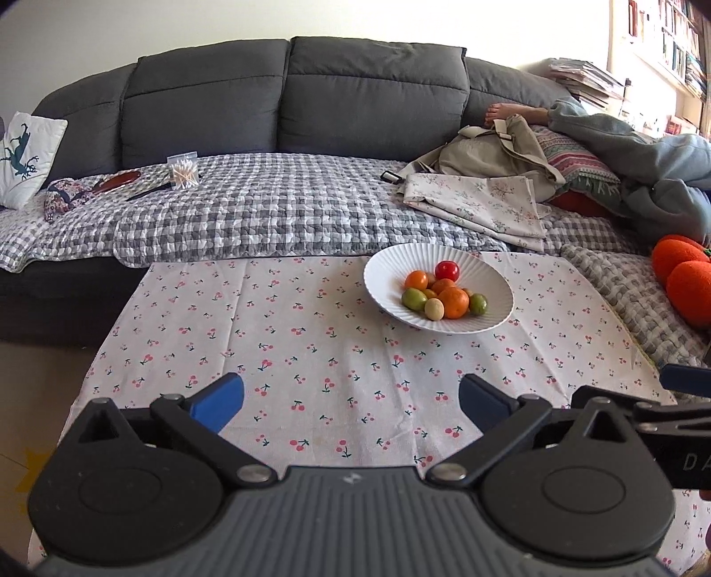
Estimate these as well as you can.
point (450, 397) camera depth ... 34 centimetres.
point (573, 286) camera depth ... 50 centimetres.
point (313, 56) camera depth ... 86 centimetres.
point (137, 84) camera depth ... 81 centimetres.
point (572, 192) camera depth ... 69 centimetres.
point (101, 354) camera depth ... 34 centimetres.
